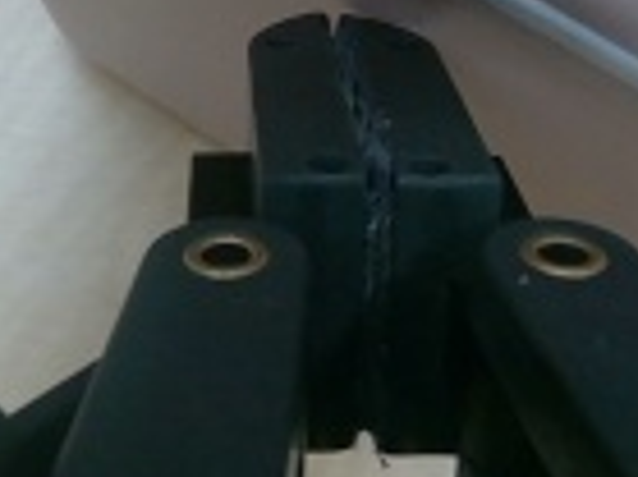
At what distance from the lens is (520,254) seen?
0.080 meters

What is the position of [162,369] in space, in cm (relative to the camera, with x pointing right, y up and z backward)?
(-1.0, -0.9, -6.7)

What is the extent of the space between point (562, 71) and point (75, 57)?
0.437ft

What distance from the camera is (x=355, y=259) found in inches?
3.41

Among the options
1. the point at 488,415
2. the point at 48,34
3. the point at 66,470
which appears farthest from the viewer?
the point at 48,34

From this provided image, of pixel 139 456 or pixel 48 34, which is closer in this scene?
pixel 139 456

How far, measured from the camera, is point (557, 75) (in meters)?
0.096

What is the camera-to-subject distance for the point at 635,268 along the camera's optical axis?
0.078 meters

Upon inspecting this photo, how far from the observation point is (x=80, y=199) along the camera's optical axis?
198 mm

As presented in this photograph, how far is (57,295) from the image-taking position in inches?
7.67

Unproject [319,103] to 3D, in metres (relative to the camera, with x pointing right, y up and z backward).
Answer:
(0.000, 0.013, -0.095)

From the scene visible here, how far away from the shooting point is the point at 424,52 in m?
0.103

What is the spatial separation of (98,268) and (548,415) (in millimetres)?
141

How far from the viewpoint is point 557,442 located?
67mm

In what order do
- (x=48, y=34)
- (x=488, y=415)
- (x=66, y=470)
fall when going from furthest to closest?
(x=48, y=34) > (x=488, y=415) > (x=66, y=470)

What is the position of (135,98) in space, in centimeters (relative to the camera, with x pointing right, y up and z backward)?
(-3.8, 2.9, -20.3)

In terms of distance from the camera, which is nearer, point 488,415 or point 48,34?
point 488,415

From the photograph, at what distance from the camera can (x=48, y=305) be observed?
0.194 m

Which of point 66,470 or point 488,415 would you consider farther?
point 488,415

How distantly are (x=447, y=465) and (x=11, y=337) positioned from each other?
0.284 ft

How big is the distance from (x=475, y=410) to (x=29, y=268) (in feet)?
0.430
